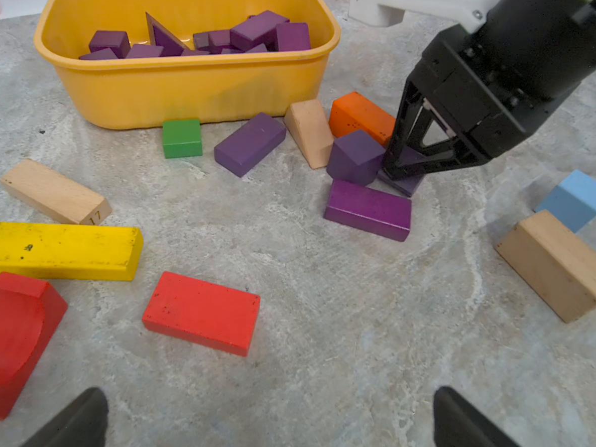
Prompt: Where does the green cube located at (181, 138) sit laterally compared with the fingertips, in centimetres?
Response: 7.2 cm to the left to line up with the green cube located at (181, 138).

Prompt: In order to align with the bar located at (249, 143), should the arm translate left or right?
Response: Going by the photo, left.

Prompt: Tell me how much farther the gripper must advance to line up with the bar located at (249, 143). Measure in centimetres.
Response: Around 20.3 cm forward.

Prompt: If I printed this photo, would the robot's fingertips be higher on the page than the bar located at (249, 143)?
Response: No.

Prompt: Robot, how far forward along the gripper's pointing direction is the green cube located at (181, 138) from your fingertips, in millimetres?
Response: About 204 mm, forward only.

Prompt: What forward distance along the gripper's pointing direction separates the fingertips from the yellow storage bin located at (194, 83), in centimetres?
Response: Approximately 21.4 cm.

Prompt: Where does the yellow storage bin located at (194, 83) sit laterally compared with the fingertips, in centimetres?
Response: 6.0 cm to the left, approximately.

